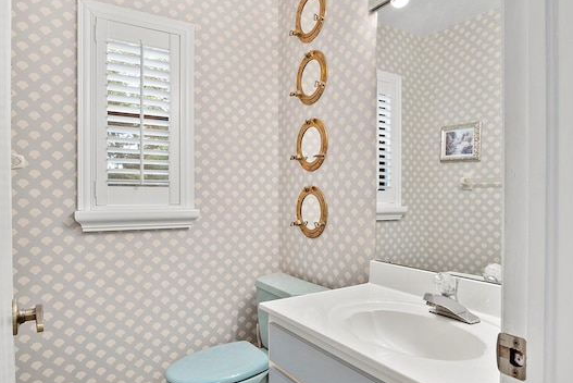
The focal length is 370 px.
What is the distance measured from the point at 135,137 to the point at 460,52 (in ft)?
4.97

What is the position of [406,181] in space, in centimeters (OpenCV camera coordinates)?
(49, -4, 151)

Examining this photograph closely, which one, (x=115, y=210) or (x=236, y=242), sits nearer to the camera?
(x=115, y=210)

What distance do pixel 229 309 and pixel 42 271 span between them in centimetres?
96

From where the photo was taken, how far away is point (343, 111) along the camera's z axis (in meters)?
1.79

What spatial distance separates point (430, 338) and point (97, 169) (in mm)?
1616

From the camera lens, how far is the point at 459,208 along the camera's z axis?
52.1 inches

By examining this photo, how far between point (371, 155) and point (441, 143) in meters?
0.33

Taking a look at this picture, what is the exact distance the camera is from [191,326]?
2030 mm

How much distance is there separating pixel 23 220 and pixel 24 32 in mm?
846

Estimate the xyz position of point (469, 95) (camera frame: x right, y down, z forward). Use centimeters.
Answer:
(64, -34, 128)

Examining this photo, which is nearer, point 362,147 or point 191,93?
point 362,147

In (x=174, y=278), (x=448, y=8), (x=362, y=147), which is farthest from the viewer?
(x=174, y=278)

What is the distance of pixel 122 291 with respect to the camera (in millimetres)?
1862

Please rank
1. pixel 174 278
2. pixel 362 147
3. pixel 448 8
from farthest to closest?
1. pixel 174 278
2. pixel 362 147
3. pixel 448 8

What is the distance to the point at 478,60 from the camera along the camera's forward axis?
1.24 m

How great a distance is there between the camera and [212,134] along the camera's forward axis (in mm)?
2092

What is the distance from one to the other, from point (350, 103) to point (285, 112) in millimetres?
574

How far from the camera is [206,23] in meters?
2.08

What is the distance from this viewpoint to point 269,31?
2.26 m

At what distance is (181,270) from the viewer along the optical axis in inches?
79.0

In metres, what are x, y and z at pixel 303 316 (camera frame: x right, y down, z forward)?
(0.06, 0.41, 1.21)
